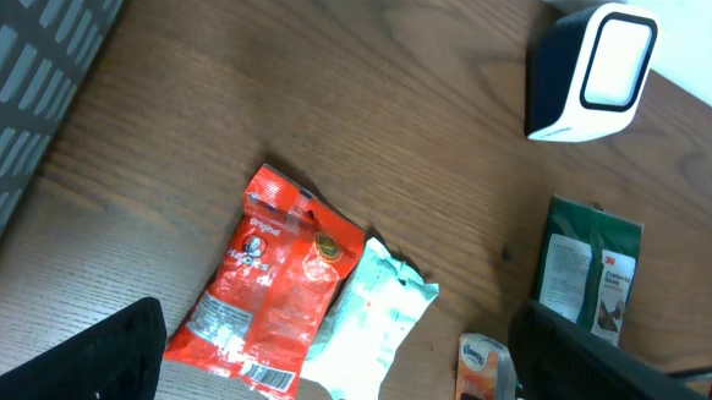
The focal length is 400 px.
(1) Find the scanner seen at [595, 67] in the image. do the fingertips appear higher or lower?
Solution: The fingertips are lower in the image.
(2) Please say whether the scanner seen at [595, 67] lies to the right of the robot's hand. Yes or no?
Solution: yes
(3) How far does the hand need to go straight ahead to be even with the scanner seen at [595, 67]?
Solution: The scanner seen at [595, 67]: 29.2 centimetres.
